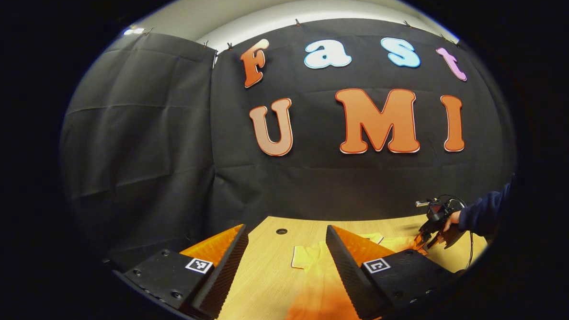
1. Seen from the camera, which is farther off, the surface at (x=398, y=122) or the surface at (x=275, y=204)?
surface at (x=275, y=204)
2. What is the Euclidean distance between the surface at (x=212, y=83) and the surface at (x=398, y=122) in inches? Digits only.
44.5
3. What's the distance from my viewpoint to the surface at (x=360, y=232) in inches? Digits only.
23.2
